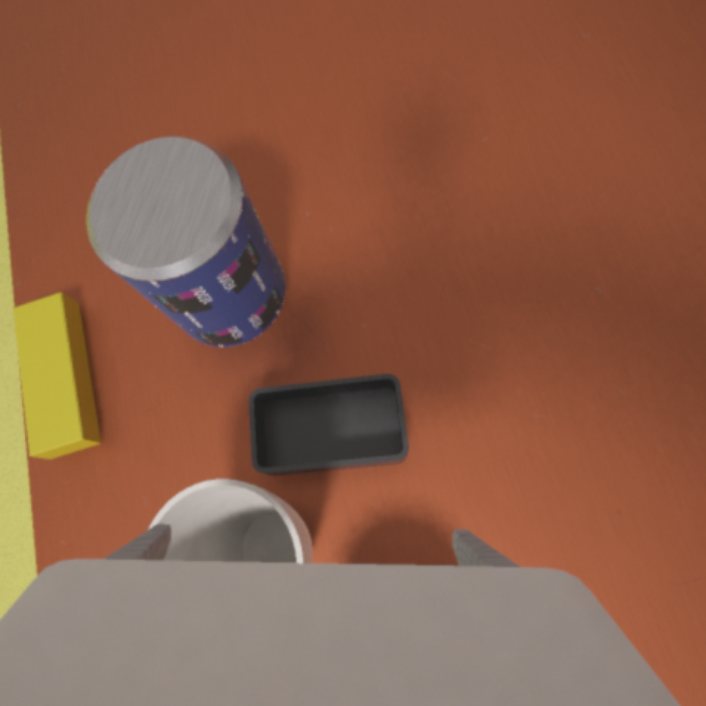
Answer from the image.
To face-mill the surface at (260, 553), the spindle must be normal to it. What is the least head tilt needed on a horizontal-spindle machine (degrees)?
roughly 90°
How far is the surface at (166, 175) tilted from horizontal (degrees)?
roughly 0°
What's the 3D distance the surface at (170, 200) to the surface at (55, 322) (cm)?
roughly 14.3 centimeters
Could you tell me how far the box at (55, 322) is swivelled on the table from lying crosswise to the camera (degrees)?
roughly 73°
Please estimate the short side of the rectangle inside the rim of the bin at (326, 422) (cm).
roughly 4.1 centimeters
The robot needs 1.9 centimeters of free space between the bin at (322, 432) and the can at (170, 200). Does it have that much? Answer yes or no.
yes
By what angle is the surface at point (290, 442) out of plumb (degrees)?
roughly 90°
